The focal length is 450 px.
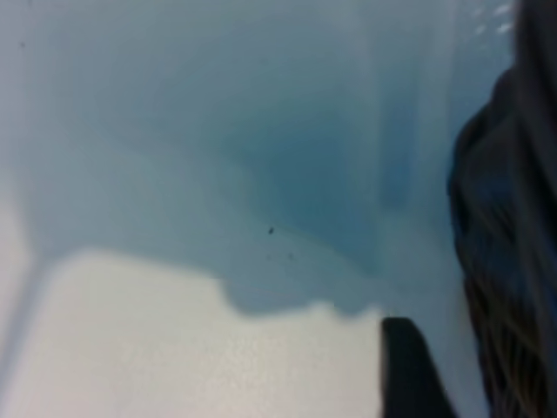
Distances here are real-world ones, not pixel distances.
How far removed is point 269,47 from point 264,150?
33mm

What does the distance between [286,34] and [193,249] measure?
7.5 centimetres

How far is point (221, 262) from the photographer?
14.5cm

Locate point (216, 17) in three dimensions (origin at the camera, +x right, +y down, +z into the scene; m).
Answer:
(-0.021, -0.056, 0.141)

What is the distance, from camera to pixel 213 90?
0.142m

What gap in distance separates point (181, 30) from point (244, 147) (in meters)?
0.041

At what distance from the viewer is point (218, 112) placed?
0.468 feet

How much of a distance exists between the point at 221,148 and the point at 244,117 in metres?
0.012

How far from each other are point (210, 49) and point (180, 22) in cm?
1.2

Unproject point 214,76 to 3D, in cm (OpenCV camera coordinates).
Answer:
(-2.2, -3.8, 14.2)

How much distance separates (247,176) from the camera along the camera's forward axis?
14.6 centimetres

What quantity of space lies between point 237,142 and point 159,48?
0.037 m

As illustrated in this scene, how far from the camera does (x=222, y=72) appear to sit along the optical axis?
14.2 centimetres

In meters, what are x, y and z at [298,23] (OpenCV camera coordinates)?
(0.005, -0.056, 0.146)

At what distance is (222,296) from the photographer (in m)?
0.145

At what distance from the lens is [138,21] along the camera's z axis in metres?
0.137

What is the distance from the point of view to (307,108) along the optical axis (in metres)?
0.149

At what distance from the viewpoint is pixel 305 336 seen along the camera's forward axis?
0.152 m
